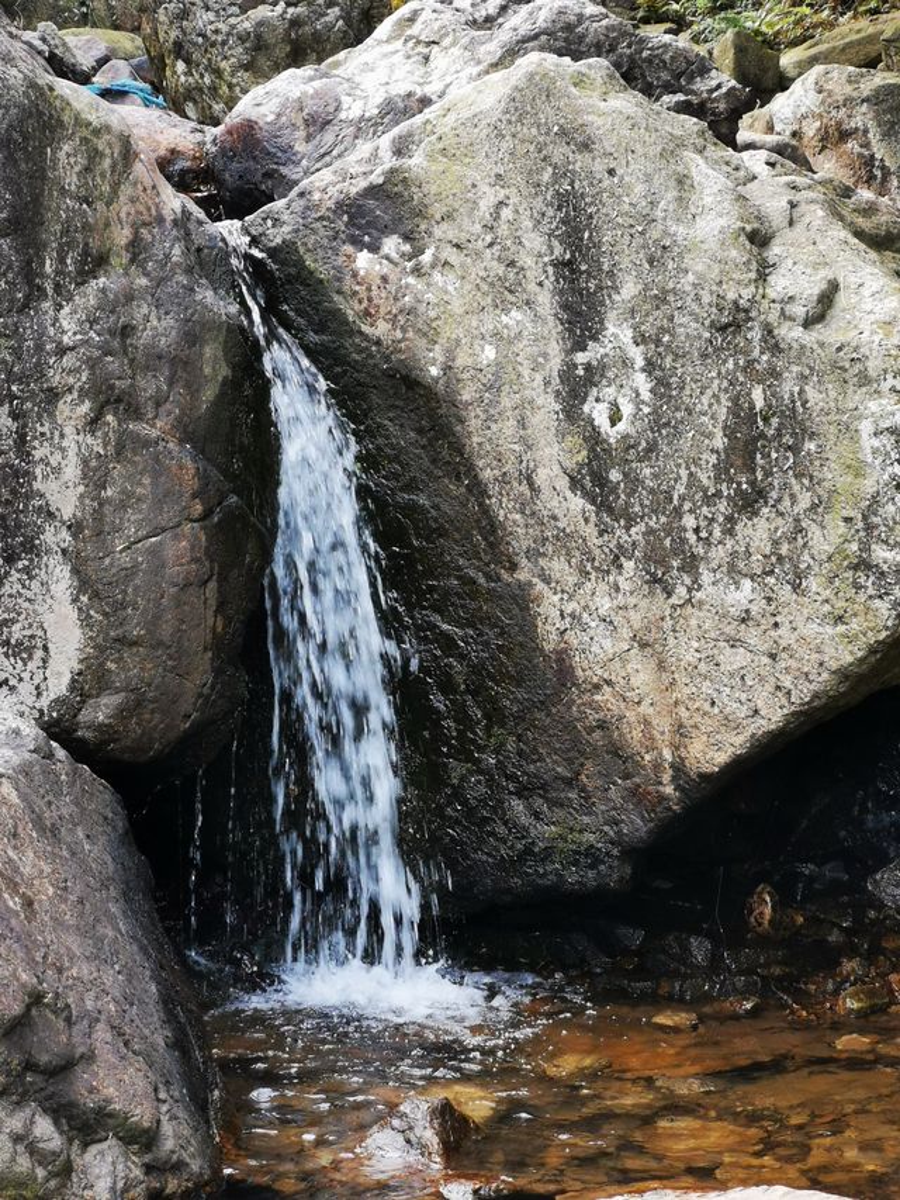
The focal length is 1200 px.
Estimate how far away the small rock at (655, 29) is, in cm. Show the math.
Endpoints: (638, 29), (677, 29)
Actual span ~ 35.2 cm
Span in pixels = 677 - 638 = 39 px
Distance from the camera = focal length * actual span / span in pixels = 1200 * 35.2 / 39 = 1083.1 cm
